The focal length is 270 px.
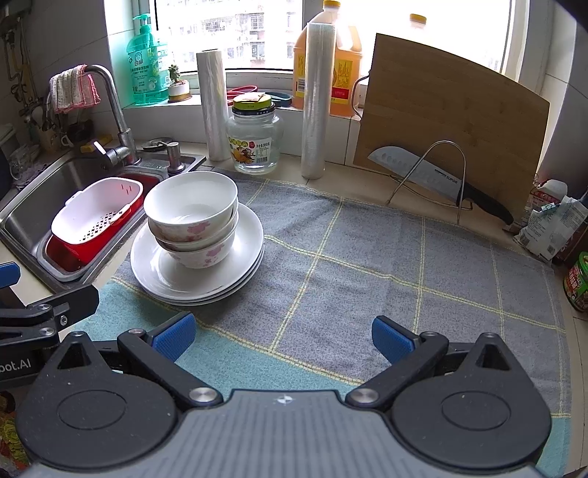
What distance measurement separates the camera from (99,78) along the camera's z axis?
0.541m

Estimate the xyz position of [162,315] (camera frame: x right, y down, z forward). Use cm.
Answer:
(-15.2, 7.8, 31.2)

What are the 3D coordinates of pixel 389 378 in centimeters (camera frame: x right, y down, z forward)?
(2.7, 3.2, 6.1)

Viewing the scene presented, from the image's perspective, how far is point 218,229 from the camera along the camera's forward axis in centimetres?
28.4

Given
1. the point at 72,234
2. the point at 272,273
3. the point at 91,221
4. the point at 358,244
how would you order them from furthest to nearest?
the point at 91,221
the point at 72,234
the point at 358,244
the point at 272,273

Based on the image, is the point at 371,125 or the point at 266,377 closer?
the point at 266,377

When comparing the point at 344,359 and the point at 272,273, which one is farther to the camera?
the point at 272,273

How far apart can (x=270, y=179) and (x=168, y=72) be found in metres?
0.473

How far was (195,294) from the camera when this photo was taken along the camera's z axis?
0.997 ft

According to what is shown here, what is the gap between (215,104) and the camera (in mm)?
478

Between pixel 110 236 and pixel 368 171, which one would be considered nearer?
pixel 110 236

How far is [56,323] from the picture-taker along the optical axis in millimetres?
93

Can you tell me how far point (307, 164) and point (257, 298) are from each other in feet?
0.959

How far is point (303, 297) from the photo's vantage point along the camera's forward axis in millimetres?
336

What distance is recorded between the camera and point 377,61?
356 mm

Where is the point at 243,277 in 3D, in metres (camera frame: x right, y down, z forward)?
(-0.046, 0.028, 0.306)

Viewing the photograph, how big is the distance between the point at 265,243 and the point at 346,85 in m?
0.343

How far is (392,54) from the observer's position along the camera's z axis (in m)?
0.340

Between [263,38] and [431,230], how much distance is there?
594 mm

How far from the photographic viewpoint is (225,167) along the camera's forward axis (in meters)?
0.547

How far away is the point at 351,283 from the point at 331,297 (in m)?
0.036

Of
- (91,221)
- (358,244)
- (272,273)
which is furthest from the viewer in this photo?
(91,221)

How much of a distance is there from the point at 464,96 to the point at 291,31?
16.89 inches
